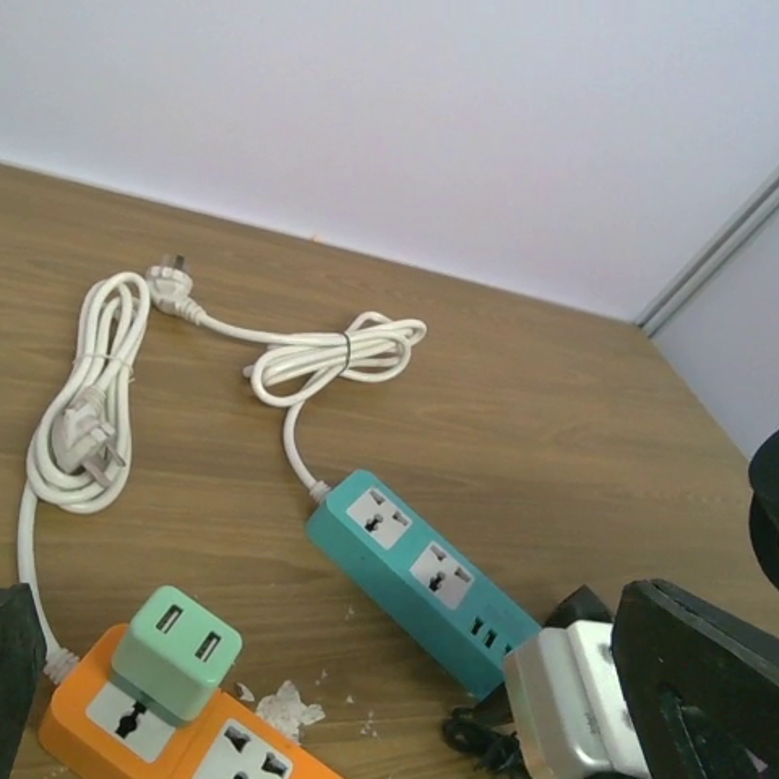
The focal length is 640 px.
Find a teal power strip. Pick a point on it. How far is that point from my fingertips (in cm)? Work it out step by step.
Where the fingertips would meet: at (327, 624), depth ~ 9.5 cm
Teal power strip: at (438, 596), depth ~ 36.0 cm
Ahead = object depth - fingertip depth = 36.0 - 9.5 = 26.5 cm
Right of the fingertips ~ 6.5 cm
Down from the fingertips ~ 7.9 cm
Distance = sqrt(ahead**2 + right**2 + down**2) = sqrt(26.5**2 + 6.5**2 + 7.9**2) = 28.4 cm
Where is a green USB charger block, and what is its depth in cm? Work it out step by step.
Location: (179, 649)
Edges: (129, 626), (218, 686)
Size in pixels = sqrt((218 - 129)**2 + (686 - 626)**2) = 107 px
Actual size ~ 3.9 cm
Distance = focal length * actual size / size in pixels = 640 * 3.9 / 107 = 23.3 cm
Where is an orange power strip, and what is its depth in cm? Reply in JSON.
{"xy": [103, 734], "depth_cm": 24.3}
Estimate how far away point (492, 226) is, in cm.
72.2
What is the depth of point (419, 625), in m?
0.364
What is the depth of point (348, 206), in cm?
65.8
